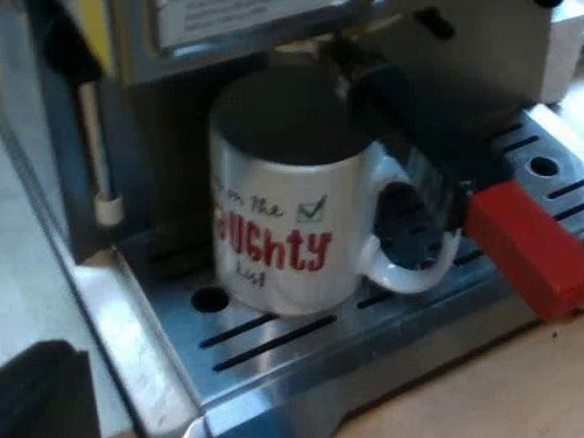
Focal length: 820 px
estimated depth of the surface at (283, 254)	38 centimetres
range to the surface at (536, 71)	53 centimetres
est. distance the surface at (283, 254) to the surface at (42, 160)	14 centimetres
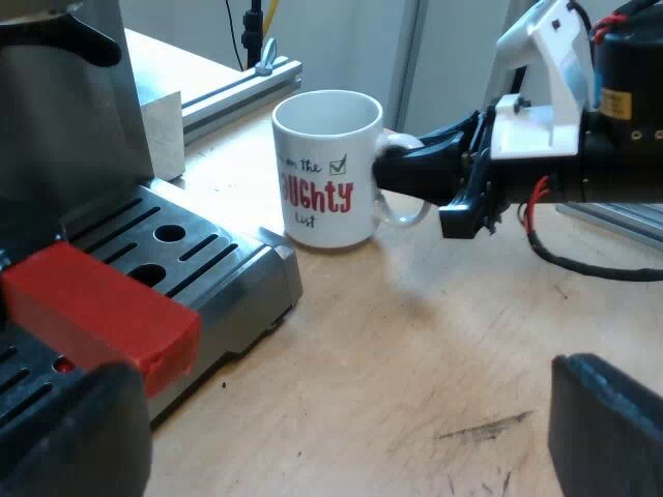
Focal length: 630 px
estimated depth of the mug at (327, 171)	43 centimetres
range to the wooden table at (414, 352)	42 centimetres
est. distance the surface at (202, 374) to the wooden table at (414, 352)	14 centimetres
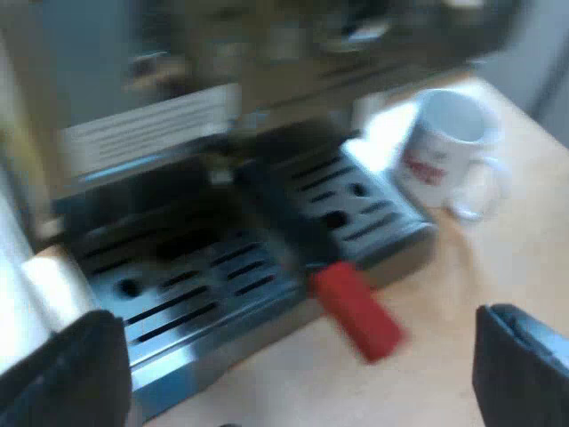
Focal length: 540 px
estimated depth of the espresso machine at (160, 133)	22 centimetres
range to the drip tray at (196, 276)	40 centimetres
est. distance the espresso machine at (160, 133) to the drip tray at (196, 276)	20 centimetres
